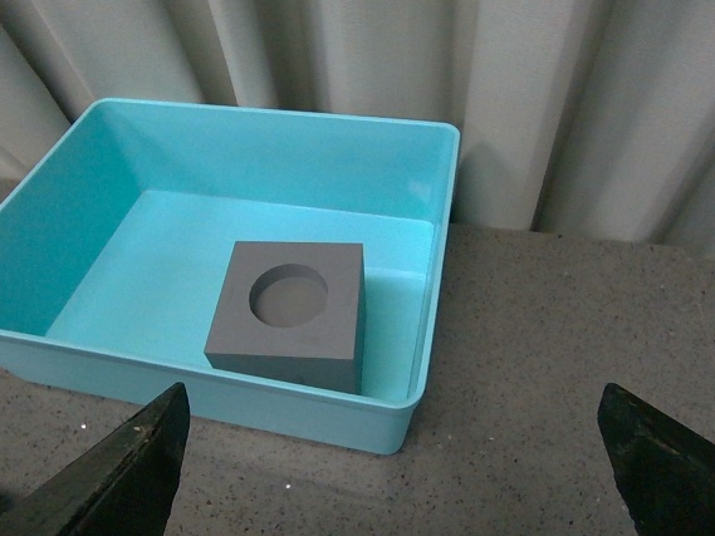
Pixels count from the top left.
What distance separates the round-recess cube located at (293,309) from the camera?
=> About 31.4 centimetres.
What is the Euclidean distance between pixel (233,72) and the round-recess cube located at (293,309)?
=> About 20.6 centimetres.
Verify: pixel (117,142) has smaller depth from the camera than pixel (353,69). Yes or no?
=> No.
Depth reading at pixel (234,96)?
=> About 43.0 centimetres.
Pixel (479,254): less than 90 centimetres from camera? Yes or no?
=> Yes.
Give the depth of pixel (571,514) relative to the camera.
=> About 29.9 centimetres.
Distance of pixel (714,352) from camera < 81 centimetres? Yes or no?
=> Yes.
